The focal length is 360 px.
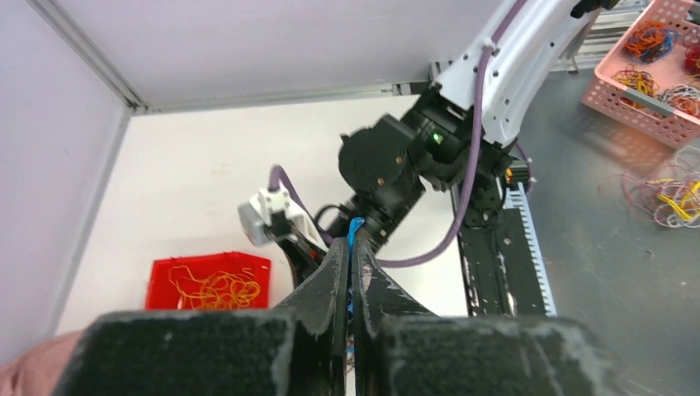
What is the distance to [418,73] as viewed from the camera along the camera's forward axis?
0.842 m

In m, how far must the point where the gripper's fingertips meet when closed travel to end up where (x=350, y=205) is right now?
0.206

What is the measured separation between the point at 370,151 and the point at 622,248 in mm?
540

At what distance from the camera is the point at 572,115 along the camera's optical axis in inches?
28.30

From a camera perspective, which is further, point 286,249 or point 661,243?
point 661,243

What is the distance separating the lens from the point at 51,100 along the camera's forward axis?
2.178ft

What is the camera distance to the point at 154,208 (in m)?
0.708

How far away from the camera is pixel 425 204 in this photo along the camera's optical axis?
662 mm

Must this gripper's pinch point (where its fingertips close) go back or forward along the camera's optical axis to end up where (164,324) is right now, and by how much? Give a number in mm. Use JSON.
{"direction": "back", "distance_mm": 116}

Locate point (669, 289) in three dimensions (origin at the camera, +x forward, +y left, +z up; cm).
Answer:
(55.3, -49.1, -14.2)

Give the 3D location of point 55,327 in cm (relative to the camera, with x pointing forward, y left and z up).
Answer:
(61.9, 52.5, -22.4)

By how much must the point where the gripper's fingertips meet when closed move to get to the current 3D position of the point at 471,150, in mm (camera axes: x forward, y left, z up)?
(196, -114, 66)

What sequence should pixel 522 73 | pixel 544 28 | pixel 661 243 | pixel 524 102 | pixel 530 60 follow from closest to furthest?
pixel 544 28 → pixel 530 60 → pixel 522 73 → pixel 524 102 → pixel 661 243

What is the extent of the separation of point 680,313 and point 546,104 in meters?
0.432

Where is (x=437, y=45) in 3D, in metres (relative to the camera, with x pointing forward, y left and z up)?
(0.776, -0.180, 0.335)

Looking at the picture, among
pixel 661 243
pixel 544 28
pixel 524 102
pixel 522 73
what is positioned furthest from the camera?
pixel 661 243

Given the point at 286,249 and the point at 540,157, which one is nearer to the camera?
the point at 286,249

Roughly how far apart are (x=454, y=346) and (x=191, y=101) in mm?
968

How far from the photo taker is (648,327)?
0.532 m

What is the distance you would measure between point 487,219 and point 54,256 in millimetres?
789

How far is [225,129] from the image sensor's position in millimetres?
786

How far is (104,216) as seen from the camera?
71.2 centimetres

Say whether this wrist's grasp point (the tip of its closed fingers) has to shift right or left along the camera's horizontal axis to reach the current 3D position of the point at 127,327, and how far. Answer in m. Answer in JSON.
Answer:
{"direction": "left", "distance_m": 0.019}

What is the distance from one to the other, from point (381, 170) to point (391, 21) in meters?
0.552

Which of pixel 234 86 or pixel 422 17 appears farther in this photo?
pixel 234 86

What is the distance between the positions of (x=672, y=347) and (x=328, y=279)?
66.0 centimetres

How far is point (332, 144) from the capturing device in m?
0.740
